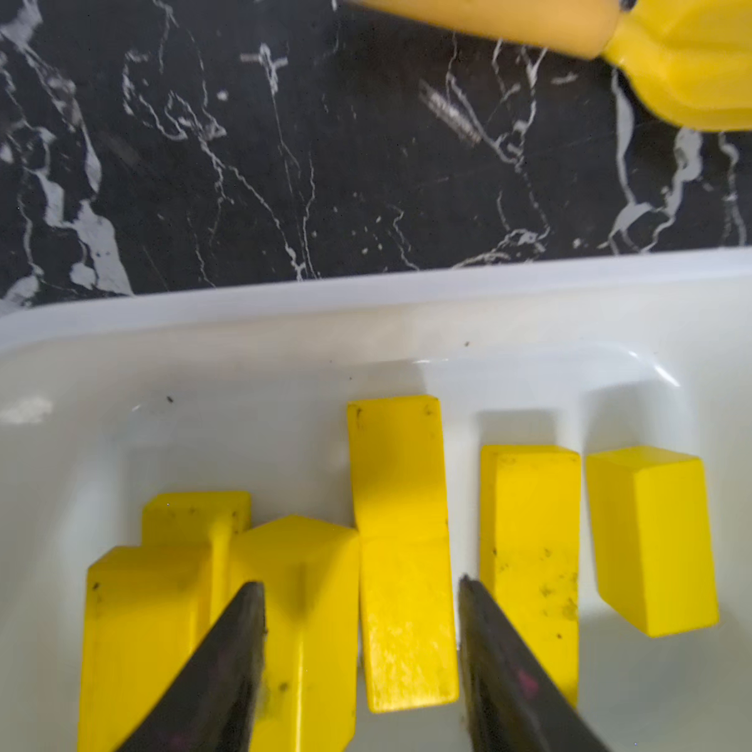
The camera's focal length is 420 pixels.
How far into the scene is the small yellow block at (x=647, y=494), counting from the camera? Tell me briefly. Around 0.130 metres.
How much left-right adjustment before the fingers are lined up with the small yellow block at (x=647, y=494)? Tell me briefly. 0.087 metres right or so.
